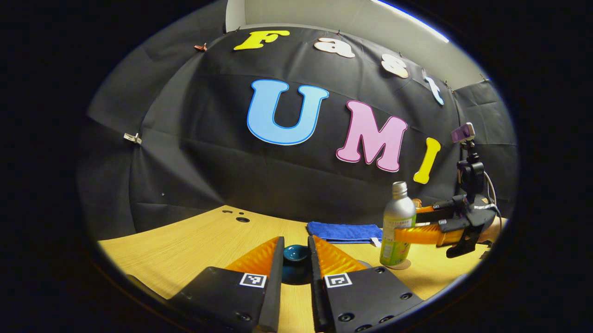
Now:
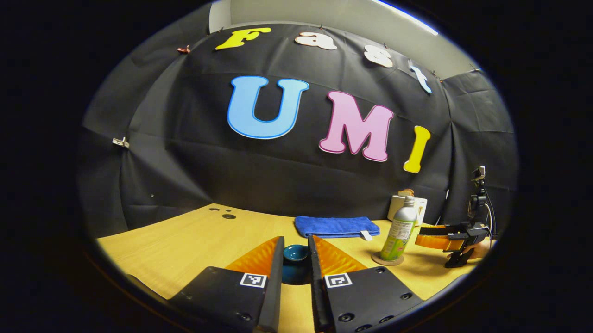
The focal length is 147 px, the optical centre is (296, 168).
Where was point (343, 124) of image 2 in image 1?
[360, 134]
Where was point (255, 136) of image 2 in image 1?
[274, 141]
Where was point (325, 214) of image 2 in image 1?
[336, 221]
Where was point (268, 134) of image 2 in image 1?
[287, 141]
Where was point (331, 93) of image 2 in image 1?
[349, 103]
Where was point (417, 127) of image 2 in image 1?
[428, 139]
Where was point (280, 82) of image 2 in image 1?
[301, 88]
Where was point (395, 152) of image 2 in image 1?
[407, 163]
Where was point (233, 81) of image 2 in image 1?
[254, 84]
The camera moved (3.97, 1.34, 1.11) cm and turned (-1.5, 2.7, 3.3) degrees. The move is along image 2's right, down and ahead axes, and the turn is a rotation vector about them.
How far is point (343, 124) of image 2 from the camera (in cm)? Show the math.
Same point in image 1: (360, 134)
Lens distortion: too large to triangulate
Estimated depth ~ 58.4 cm
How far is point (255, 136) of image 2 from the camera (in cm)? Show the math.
Same point in image 1: (274, 141)
Lens distortion: too large to triangulate
Estimated depth ~ 54.1 cm
